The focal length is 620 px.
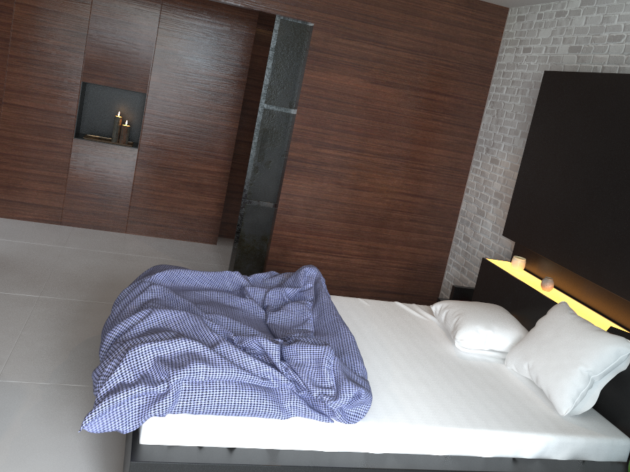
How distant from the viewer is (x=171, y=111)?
18.0ft

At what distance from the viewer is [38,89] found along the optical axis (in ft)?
16.9

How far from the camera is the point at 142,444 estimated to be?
2.19 m

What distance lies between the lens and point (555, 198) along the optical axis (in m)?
3.65

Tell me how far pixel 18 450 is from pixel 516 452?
6.61 ft

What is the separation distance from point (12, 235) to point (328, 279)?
258 centimetres

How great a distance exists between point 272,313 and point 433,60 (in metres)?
2.63

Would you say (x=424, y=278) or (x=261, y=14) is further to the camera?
(x=261, y=14)

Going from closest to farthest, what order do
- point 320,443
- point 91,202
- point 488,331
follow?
point 320,443 → point 488,331 → point 91,202

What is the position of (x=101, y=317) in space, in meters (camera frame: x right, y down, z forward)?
(-1.33, 0.50, 3.87)

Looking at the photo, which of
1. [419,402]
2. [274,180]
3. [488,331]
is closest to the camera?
[419,402]

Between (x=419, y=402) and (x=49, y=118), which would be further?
(x=49, y=118)

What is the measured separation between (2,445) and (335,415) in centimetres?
136

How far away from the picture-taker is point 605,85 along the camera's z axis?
334 centimetres

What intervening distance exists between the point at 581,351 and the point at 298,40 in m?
2.87

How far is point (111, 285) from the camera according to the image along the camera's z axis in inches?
173

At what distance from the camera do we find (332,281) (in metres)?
4.97

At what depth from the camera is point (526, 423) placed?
2.70 meters

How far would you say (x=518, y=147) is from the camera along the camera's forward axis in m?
4.37

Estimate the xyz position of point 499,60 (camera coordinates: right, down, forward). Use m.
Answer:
(1.45, -1.38, 4.75)

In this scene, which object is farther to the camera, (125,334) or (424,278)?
(424,278)

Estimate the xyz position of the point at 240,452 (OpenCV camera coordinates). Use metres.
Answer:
(-0.26, 0.77, 2.26)

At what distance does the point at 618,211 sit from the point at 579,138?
1.79ft
